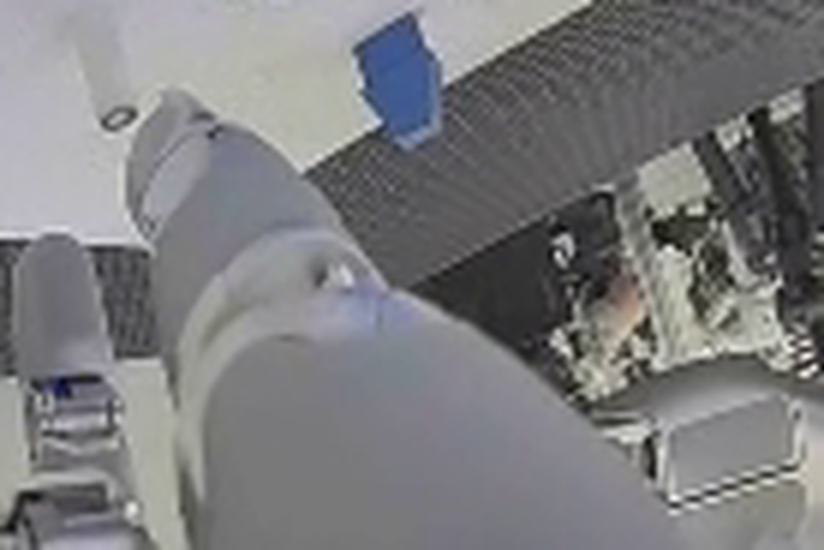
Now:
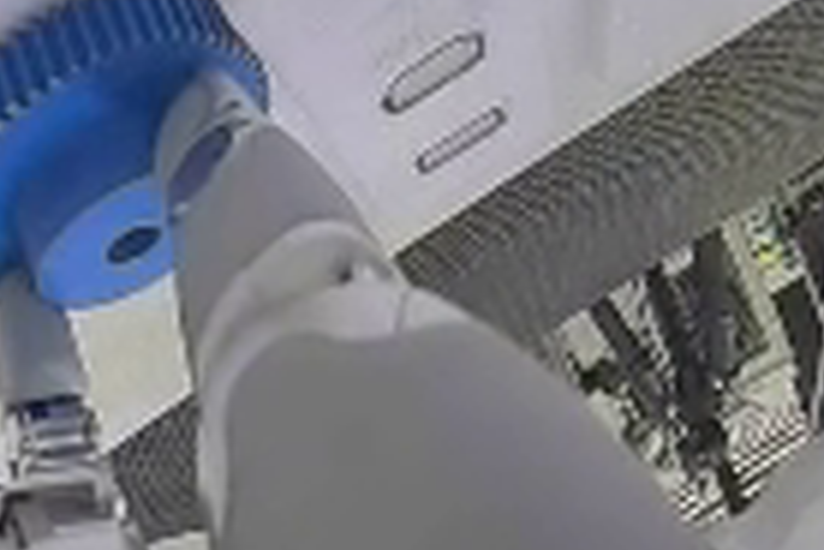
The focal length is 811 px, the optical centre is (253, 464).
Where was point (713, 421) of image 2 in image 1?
[813, 277]
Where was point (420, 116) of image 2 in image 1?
out of view
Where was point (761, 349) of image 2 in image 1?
out of view
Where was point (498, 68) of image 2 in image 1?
out of view
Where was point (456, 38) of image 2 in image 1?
out of view
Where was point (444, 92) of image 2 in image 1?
out of view
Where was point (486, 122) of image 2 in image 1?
out of view
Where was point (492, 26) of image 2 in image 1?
out of view
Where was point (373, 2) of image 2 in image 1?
out of view
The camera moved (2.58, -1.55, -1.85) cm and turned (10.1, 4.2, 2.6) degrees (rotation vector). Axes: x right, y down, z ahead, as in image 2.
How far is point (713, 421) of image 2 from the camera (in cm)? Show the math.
Match in image 1: (813, 277)
Lens distortion: too large to triangulate
Estimated depth ≈ 69.2 cm
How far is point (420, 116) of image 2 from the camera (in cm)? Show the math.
Match in image 1: out of view, so can't triangulate
Estimated depth ≈ 18.0 cm
